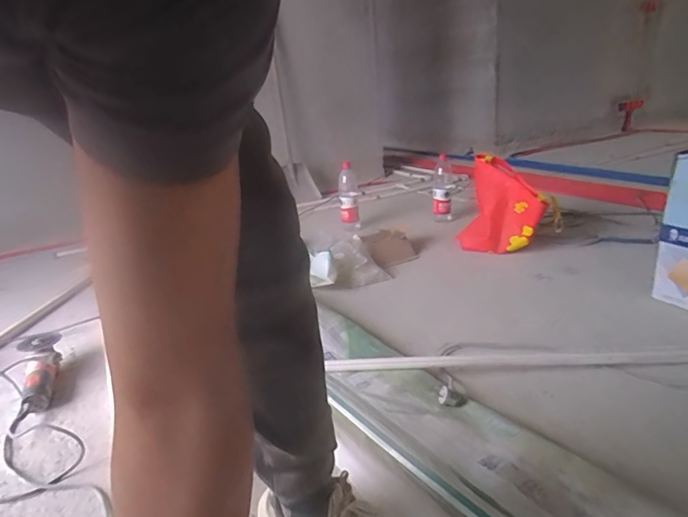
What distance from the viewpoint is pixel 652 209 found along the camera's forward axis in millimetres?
2090

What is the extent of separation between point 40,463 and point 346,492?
65.2cm

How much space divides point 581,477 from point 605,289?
945 mm

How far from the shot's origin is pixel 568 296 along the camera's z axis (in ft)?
4.90

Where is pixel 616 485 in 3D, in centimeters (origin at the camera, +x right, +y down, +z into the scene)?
(39.9, 33.2, 68.1)

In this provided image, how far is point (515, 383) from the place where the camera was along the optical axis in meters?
1.01

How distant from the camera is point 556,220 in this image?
175.4 centimetres

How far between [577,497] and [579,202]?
89.30 inches

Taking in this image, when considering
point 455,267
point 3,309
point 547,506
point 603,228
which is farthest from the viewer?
point 3,309

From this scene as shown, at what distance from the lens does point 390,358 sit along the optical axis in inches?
42.46

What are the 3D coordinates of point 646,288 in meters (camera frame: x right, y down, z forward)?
(0.917, 0.091, 1.407)

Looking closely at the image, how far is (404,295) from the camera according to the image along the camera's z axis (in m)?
1.64

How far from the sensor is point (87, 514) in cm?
76.8

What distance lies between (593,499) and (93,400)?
1046 millimetres

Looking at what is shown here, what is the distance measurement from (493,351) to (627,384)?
28.8 cm

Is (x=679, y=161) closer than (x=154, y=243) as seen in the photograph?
No

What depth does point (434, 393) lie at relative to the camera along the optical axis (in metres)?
0.95

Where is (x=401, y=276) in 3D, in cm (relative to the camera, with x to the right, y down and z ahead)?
(21.1, 6.8, 171.4)

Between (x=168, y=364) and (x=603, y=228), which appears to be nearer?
(x=168, y=364)

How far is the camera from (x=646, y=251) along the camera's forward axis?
1585 mm

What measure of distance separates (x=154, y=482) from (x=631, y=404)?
3.219 feet

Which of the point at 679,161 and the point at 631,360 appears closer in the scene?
the point at 631,360

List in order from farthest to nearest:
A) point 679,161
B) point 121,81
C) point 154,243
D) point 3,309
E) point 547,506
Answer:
point 3,309 > point 679,161 > point 547,506 > point 154,243 > point 121,81
